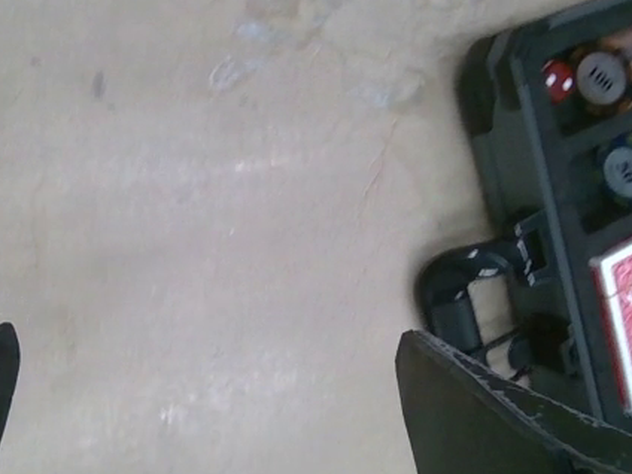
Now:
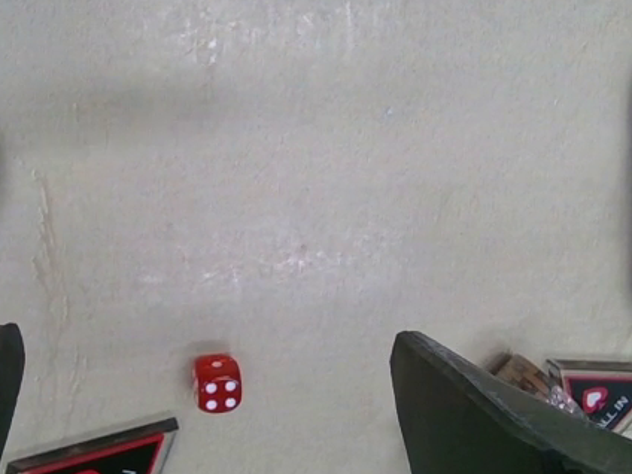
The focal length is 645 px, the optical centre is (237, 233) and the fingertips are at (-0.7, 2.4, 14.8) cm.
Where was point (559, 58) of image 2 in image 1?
[347, 282]
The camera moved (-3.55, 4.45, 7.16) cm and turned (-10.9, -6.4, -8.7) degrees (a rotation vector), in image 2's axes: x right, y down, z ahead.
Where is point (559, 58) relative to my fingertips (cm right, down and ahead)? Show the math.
In image 1: (347, 282)
Lens distortion: small
With the camera's turn undone = (347, 282) rotated by (10.9, 6.4, 8.7) degrees = (423, 181)
Disparity in x = 423 - 559 = -136 px
Pixels from centre = 423 - 237 = 186 px
Depth = (focal length * move right - pixels from centre * move ahead) / disparity = (645 * (-3.55) - 186 * 7.16) / (-136) = (-2289.75 - 1331.76) / (-136) = -3621.51 / (-136) = 26.6 cm
Right of the camera = (x - centre x) * depth / focal length = (559 - 237) * 26.6 / 645 = 13.3 cm
Down from the camera = (y - centre y) * depth / focal length = (58 - 233) * 26.6 / 645 = -7.2 cm
Offset = (right, down, depth) - fingertips = (13.3, -7.2, 26.6) - (-0.7, 2.4, 14.8) = (14.0, -9.6, 11.8) cm
Between the fingers? no
